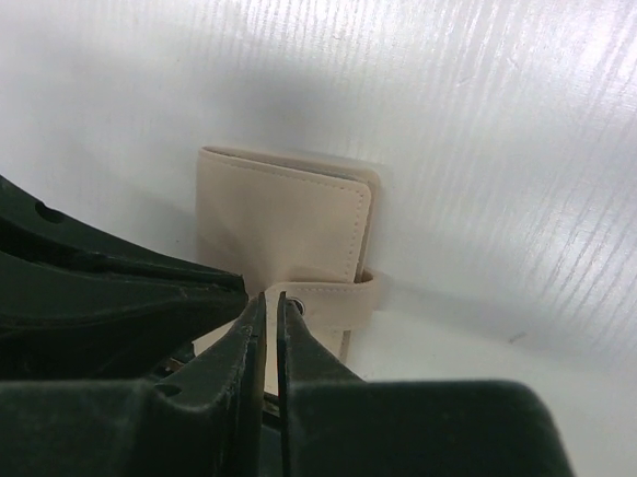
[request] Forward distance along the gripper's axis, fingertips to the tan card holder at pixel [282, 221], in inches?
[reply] 1.7
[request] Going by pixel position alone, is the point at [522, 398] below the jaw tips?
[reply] yes
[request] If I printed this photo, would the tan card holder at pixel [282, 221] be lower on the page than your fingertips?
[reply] no
